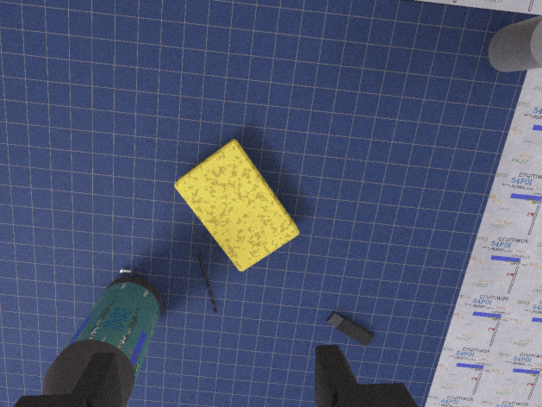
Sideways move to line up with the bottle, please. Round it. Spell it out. Left eight centimetres.
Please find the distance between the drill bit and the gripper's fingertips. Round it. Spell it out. Twenty-three centimetres.
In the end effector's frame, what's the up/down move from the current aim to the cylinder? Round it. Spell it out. Up fourteen centimetres.
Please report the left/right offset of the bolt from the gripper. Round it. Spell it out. Left nine centimetres.
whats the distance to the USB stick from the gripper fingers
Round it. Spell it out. Twenty-seven centimetres.
